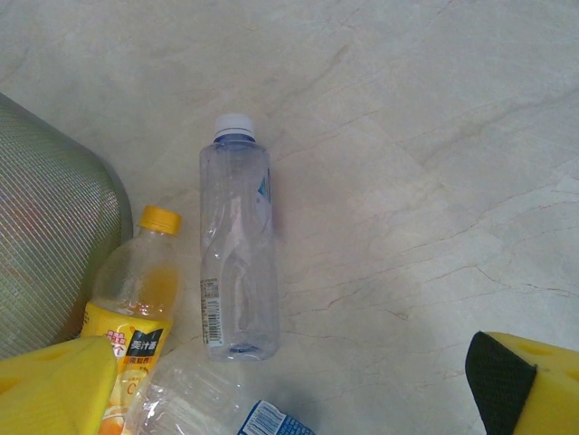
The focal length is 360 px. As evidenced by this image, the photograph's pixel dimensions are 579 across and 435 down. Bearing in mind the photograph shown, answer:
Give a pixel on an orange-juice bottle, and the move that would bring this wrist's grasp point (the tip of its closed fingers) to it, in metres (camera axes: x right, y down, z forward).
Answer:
(128, 309), offset (-0.111, 0.028, 0.154)

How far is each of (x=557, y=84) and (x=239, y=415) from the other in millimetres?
356

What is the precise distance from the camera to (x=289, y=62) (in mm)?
325

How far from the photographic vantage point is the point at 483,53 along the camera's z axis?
291 millimetres

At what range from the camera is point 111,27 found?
0.375m

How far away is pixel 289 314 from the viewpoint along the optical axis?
28.0 cm

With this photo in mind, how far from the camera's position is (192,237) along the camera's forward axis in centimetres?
30.8

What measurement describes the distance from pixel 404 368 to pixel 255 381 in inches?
4.43

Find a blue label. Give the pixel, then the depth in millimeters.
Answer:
(266, 420), 224 millimeters

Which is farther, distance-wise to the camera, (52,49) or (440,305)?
(52,49)

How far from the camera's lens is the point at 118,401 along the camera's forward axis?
239mm

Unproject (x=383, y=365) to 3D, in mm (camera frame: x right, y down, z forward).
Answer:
(72, 107, 259)

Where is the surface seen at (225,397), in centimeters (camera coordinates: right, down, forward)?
(-4.6, 13.9, 27.6)

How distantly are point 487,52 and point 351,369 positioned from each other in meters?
0.277

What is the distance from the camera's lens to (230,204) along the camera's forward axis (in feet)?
0.828

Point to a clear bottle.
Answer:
[237, 246]

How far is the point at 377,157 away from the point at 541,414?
0.241 m

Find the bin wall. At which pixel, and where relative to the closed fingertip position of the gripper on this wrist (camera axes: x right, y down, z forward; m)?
[45, 227], offset (-0.158, -0.029, 0.138)

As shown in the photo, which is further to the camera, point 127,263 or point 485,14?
point 485,14

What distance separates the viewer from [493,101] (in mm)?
282

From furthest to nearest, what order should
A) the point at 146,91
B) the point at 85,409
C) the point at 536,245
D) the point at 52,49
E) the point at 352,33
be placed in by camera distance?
the point at 52,49, the point at 146,91, the point at 352,33, the point at 536,245, the point at 85,409
